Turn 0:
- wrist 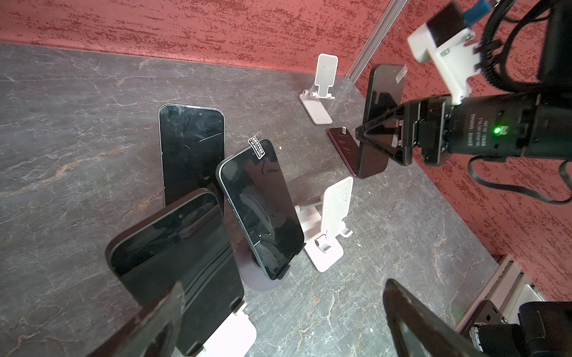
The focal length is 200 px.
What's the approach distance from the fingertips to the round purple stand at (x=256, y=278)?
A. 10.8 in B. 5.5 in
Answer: B
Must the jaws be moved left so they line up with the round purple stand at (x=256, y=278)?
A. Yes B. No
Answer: A
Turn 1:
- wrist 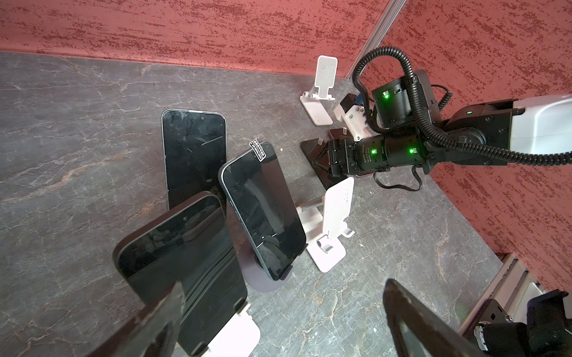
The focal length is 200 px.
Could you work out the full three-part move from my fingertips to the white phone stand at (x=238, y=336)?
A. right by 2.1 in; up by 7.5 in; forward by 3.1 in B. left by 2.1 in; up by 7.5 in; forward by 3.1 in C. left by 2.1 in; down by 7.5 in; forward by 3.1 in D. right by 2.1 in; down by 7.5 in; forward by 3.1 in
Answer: C
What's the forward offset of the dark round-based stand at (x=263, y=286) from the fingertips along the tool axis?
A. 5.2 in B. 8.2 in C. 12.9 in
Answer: A
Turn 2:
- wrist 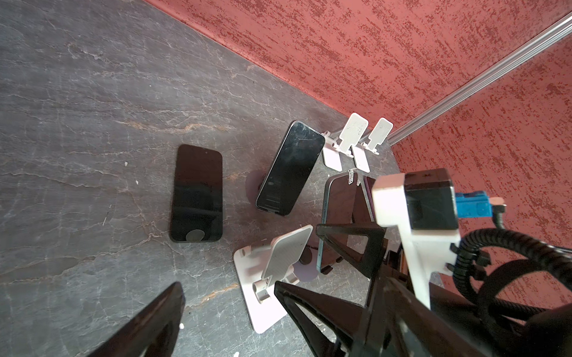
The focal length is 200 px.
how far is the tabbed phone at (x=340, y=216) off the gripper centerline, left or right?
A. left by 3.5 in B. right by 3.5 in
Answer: B
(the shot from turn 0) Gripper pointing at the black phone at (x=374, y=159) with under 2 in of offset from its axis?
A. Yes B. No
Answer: B
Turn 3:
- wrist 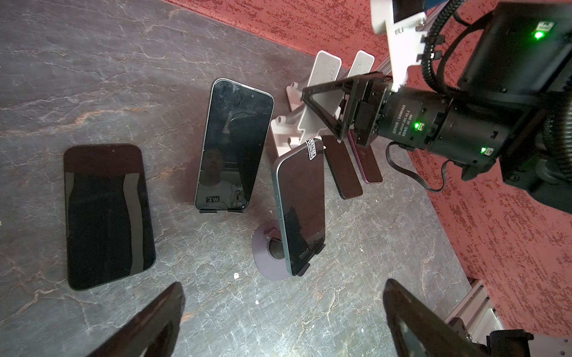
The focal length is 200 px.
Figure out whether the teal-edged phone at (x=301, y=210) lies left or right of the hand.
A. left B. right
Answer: B
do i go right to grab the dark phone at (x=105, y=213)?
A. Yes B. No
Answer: B
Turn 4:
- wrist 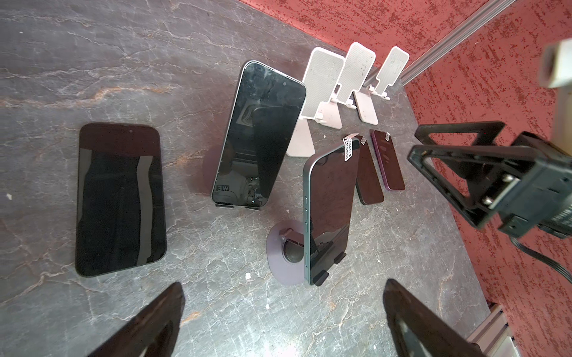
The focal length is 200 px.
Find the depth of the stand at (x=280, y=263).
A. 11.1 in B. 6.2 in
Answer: A
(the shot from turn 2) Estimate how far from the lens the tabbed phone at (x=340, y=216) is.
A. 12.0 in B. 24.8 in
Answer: A
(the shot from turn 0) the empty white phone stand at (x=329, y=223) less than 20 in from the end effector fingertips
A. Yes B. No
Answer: A
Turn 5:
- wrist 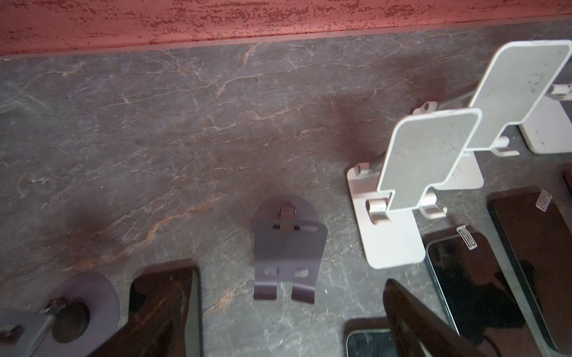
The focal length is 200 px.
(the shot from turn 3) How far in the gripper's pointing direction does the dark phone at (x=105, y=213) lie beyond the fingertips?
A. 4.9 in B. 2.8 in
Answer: A
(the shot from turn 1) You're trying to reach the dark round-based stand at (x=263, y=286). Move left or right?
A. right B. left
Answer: B
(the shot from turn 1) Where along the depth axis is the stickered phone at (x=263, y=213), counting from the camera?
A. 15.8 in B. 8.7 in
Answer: B
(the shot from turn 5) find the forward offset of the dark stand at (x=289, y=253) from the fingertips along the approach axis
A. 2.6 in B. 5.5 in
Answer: A
